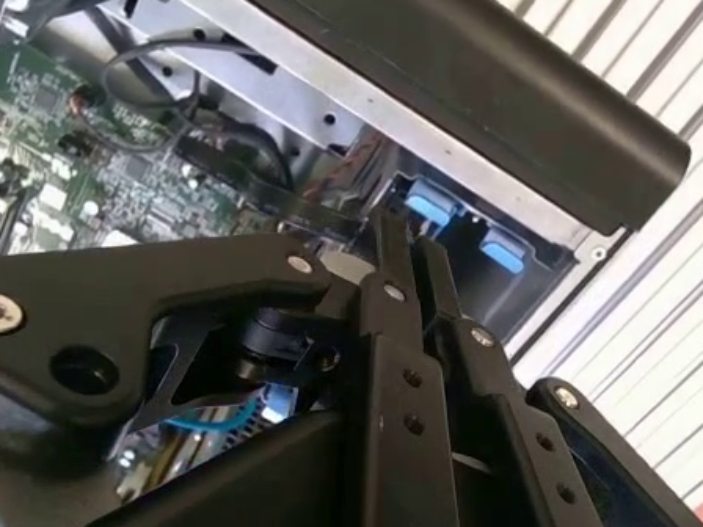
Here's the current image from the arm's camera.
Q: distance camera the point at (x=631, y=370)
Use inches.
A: 16.1 in
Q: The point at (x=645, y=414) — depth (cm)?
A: 42.2 cm
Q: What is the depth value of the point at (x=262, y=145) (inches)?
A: 13.8 in
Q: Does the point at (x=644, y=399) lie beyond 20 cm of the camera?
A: Yep
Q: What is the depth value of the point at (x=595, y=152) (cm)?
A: 18.8 cm
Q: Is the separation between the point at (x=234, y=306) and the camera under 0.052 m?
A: Nope
